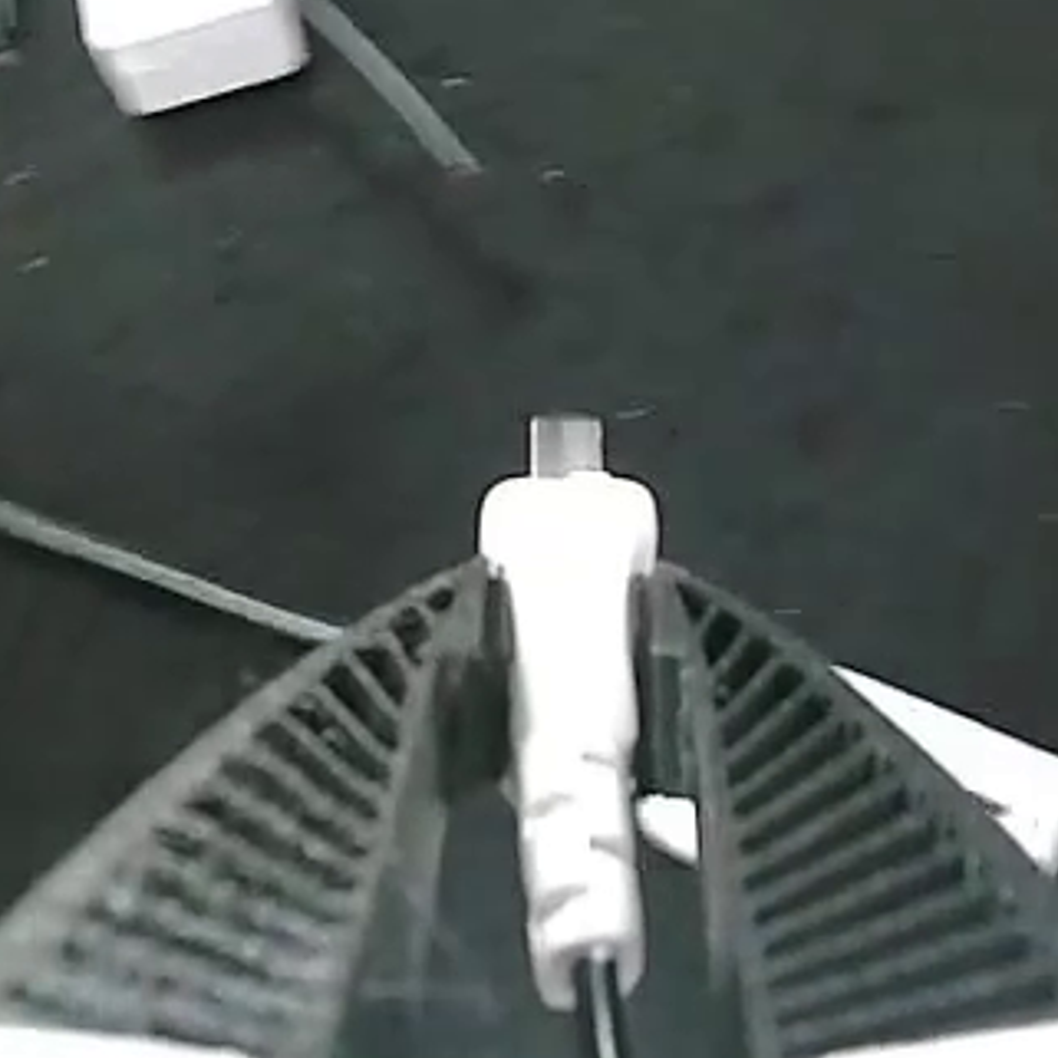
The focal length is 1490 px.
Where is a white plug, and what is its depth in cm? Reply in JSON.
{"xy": [571, 535], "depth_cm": 12.6}
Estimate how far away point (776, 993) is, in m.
0.08
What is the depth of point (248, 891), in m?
0.09
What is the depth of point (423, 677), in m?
0.11
